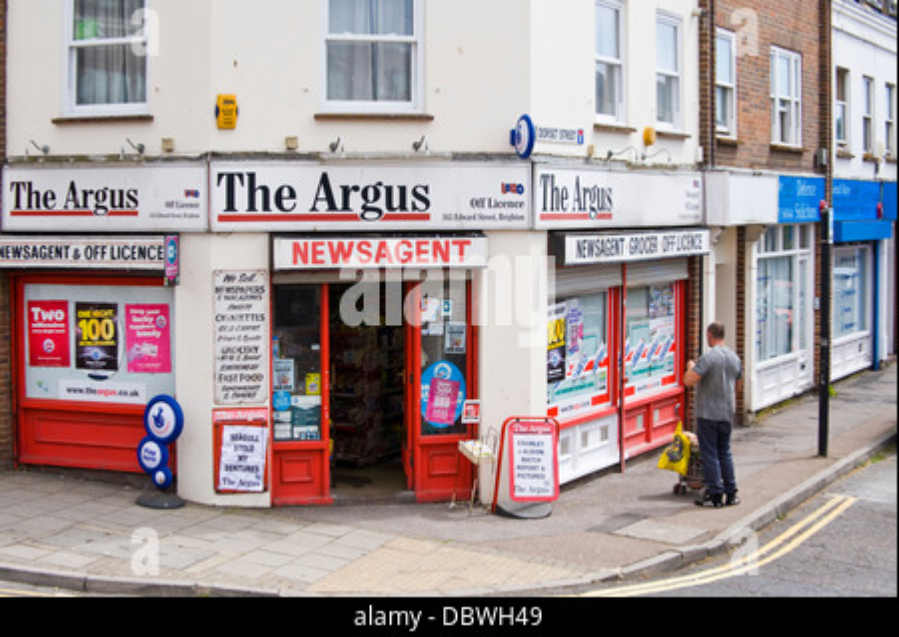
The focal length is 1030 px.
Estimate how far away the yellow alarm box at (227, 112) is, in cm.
1056.2
